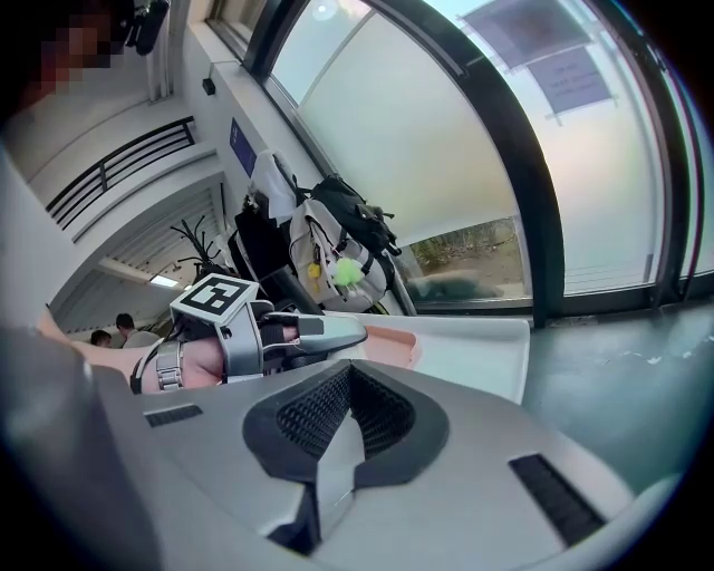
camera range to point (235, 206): 180 cm.
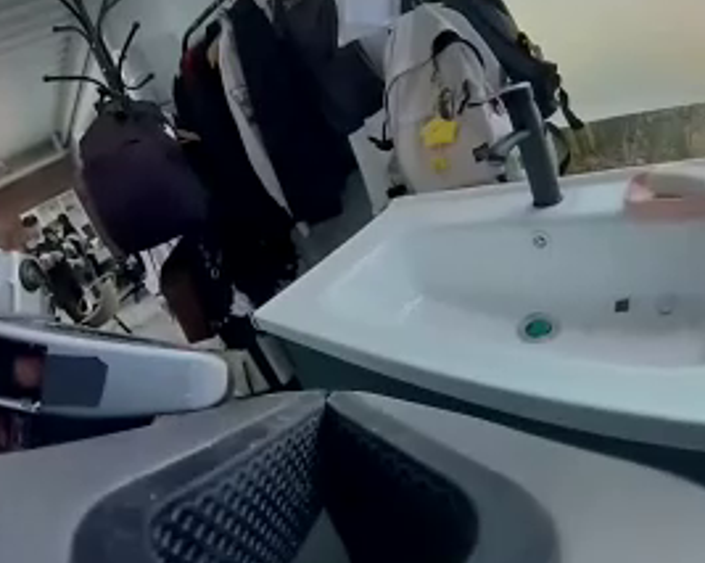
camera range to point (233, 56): 99 cm.
